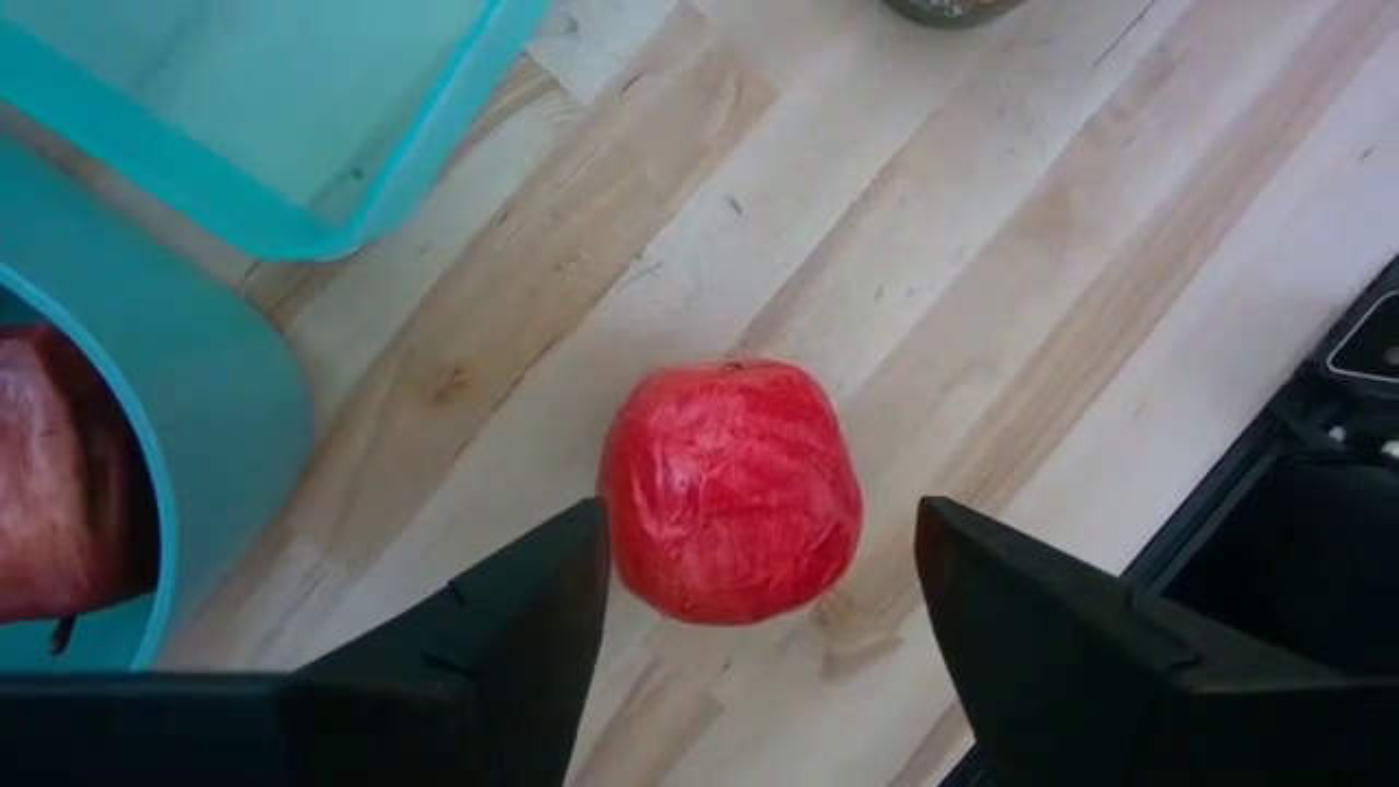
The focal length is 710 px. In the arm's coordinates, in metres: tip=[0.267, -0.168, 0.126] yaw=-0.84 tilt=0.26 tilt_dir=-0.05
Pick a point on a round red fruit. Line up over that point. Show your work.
Round red fruit: at (733, 492)
Going straight down, the gripper lands at: (693, 428)
Gap right in the image ≈ 0.009 m
Gap up in the image ≈ -0.015 m
Image right, in the arm's axes = (cos(yaw), sin(yaw)) = (cos(-0.84), sin(-0.84)) = (0.667, -0.745)
Image up, in the arm's axes = (-sin(yaw), cos(yaw)) = (0.745, 0.667)
Move = gap right × image right + gap up × image up = 0.009 × (0.667, -0.745) + (-0.015) × (0.745, 0.667) = (-0.005, -0.017) m
New position = tip + move = (0.267, -0.168) + (-0.005, -0.017) = (0.262, -0.185) m
Length of the move = √((-0.005)² + (-0.017)²) = 0.018 m
Lined up before the move (within 0.02 m)? 0.018 < 0.02, so yes
